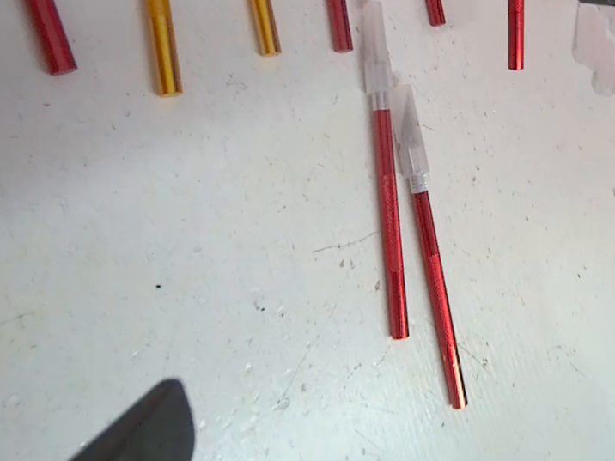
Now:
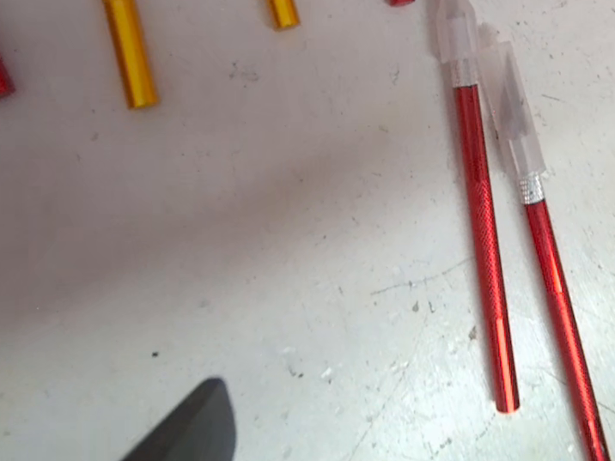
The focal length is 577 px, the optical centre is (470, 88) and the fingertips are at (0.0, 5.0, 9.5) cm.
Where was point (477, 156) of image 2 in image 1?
[387, 158]
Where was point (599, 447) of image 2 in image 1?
[456, 367]
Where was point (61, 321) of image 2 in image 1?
[88, 255]
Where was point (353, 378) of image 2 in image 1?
[298, 313]
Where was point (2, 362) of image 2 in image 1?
[36, 285]
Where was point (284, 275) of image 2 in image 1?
[255, 233]
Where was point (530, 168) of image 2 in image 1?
[419, 169]
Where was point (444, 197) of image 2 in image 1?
[362, 186]
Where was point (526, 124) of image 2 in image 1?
[418, 139]
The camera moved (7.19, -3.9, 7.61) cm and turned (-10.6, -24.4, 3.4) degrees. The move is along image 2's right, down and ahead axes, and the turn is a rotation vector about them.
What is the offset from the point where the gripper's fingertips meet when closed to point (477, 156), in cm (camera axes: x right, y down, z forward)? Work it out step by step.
In image 1: (387, 158)
Lens distortion: small
With the camera's turn undone = (387, 158) rotated by (10.6, 24.4, -3.4) degrees = (639, 47)
Disparity in x = 639 - 477 = 162 px
Pixels from centre = 639 - 470 = 169 px
Depth = (focal length × move right - pixels from centre × move ahead) / disparity = (577 × 7.19 - 169 × 7.61) / 162 = (4148.63 - 1286.09) / 162 = 2862.54 / 162 = 17.7 cm
Right of the camera = (x - centre x) × depth / focal length = (477 - 470) × 17.7 / 577 = 0.2 cm
Down from the camera = (y - centre y) × depth / focal length = (156 - 88) × 17.7 / 577 = 2.1 cm
From the fingertips = (right, down, depth) - fingertips = (0.2, 2.1, 17.7) - (0.0, 5.0, 9.5) = (0.2, -2.9, 8.2) cm
Between the fingers? no
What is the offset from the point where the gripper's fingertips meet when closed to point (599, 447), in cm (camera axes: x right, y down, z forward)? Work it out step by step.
In image 1: (456, 367)
Lens distortion: small
With the camera's turn undone = (456, 367) rotated by (10.6, 24.4, -3.4) degrees = (722, 255)
Disparity in y = 255 - 447 = -192 px
Pixels from centre = 255 - 88 = 167 px
Depth = (focal length × move down - pixels from centre × move ahead) / disparity = (577 × (-3.9) - 167 × 7.61) / (-192) = (-2250.3 - 1270.87) / (-192) = -3521.17 / (-192) = 18.3 cm
Right of the camera ≈ 4.1 cm
Down from the camera ≈ 10.7 cm
From the fingertips = (right, down, depth) - fingertips = (4.1, 10.7, 18.3) - (0.0, 5.0, 9.5) = (4.1, 5.7, 8.8) cm
Between the fingers? no
